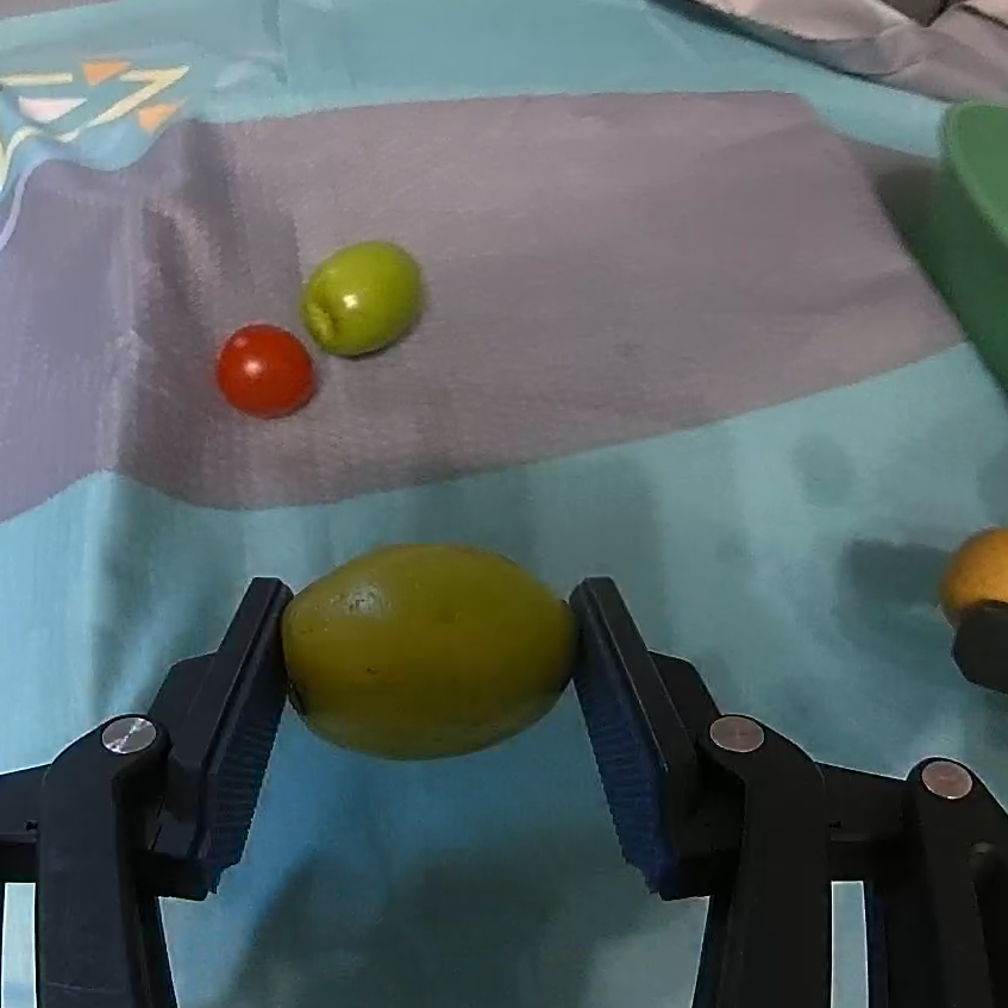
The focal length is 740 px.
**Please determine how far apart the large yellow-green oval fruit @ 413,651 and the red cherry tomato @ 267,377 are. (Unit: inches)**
The distance is about 5.0 in.

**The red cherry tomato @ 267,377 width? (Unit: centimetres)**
2.9 cm

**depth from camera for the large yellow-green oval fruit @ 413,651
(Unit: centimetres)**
Its depth is about 9.5 cm.

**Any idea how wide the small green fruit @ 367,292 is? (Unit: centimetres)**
Around 4.0 cm across.

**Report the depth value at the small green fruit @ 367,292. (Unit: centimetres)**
Roughly 21.9 cm.

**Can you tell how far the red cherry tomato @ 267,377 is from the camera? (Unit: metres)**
Estimated at 0.205 m.

